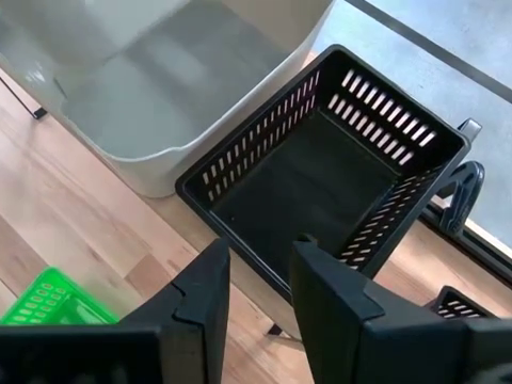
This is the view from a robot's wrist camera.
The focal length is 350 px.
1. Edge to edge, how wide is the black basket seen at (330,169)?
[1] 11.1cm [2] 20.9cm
1
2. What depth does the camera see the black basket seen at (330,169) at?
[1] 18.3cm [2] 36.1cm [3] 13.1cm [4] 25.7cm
4
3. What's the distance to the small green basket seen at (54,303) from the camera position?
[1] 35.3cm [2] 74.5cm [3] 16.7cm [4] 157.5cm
1
